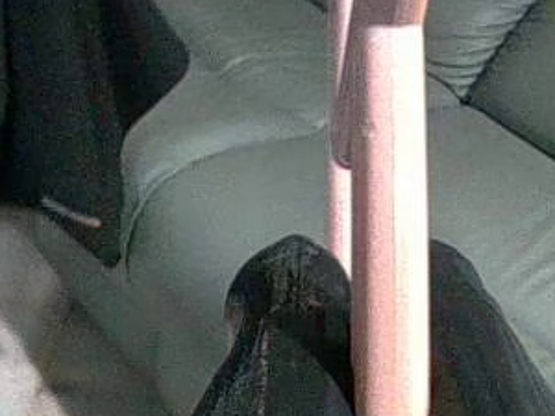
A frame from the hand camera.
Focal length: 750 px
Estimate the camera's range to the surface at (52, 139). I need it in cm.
56.3 cm or so.
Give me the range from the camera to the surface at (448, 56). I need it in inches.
38.3 in.
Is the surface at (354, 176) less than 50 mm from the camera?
No
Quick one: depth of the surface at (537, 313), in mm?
655 mm.
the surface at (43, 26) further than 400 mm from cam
Yes
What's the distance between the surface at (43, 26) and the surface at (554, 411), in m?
It's about 0.515 m.
